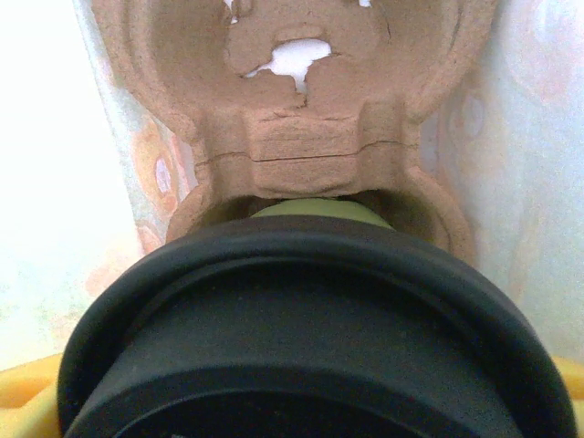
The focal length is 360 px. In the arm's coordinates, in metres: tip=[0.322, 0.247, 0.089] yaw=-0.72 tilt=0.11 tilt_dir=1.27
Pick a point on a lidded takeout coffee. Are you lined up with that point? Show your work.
Lidded takeout coffee: at (310, 347)
Where the gripper would land: (299, 237)
Offset right in the picture ~ 0.004 m
Offset up in the picture ~ 0.034 m (measured in the arm's xy plane; from this camera angle, the point appears below the landing spot)
Picture right, in the arm's axes = (cos(yaw), sin(yaw)) = (cos(-0.72), sin(-0.72)) = (0.752, -0.659)
Picture up, in the arm's axes = (-sin(yaw), cos(yaw)) = (0.659, 0.752)
Move = offset right * picture right + offset up * picture up = 0.004 * (0.752, -0.659) + 0.034 * (0.659, 0.752) = (0.025, 0.023) m
Goal = tip + move = (0.322, 0.247) + (0.025, 0.023) = (0.347, 0.270) m
Distance to move = sqrt(0.025**2 + 0.023**2) = 0.034 m
Lined up (within 0.02 m)? 0.034 >= 0.02, so no
